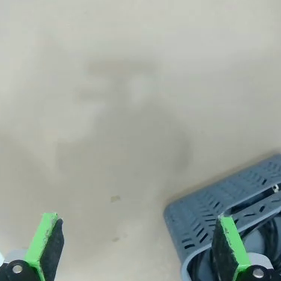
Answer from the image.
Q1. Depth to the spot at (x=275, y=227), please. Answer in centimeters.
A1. 38.3 cm.

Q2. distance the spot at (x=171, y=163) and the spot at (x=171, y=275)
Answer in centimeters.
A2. 17.2 cm.

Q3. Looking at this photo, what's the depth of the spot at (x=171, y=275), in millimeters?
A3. 363 mm.

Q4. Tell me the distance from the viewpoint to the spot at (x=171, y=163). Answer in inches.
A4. 13.1 in.

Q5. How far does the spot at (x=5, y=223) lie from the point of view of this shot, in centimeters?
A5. 32.0 cm.

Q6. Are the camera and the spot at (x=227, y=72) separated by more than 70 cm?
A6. No.

